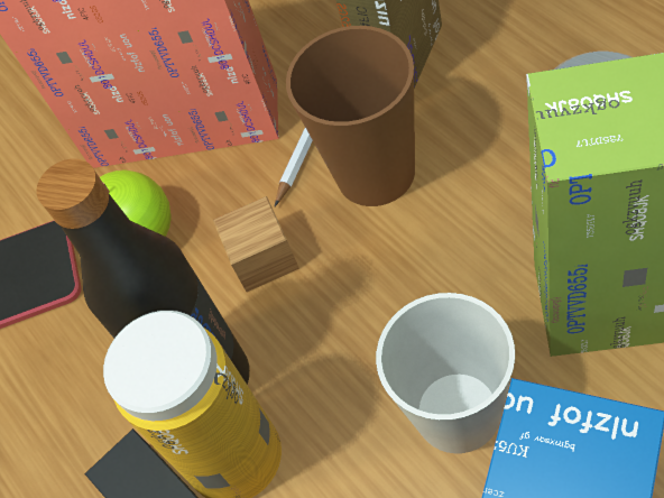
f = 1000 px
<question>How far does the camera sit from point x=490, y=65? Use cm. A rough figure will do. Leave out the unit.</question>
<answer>77</answer>
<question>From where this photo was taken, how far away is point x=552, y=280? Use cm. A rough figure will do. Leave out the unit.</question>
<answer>55</answer>
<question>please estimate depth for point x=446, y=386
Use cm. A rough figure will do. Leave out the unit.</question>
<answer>64</answer>
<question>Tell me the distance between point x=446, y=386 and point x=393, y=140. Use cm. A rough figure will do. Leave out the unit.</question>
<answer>16</answer>
